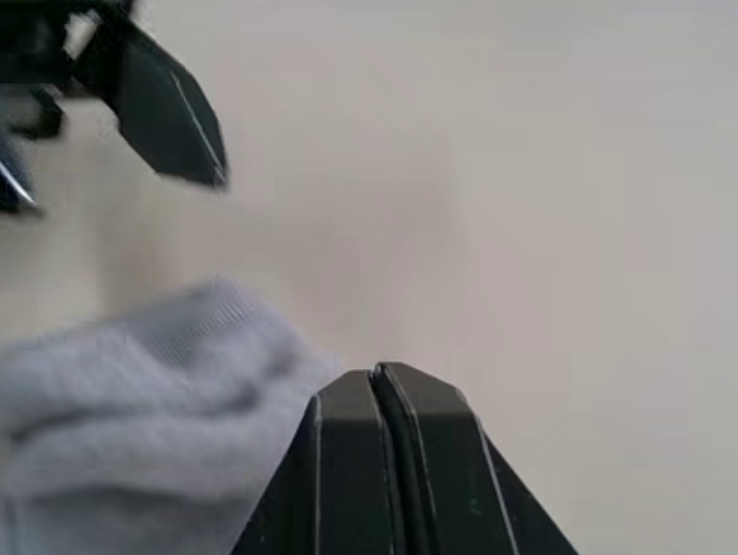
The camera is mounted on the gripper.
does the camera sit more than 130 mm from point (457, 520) No
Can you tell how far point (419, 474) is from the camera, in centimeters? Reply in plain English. Point (419, 474) is at a depth of 6.7 cm.
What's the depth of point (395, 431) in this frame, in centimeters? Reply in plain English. The estimated depth of point (395, 431) from the camera is 7.3 cm.
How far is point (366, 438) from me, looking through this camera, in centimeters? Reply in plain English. The range from the camera to point (366, 438) is 7.2 cm.
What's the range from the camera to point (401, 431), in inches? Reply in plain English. Point (401, 431) sits 2.8 in from the camera.
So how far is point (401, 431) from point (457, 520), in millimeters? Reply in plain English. In the real scene, point (401, 431) and point (457, 520) are separated by 12 mm, point to point.
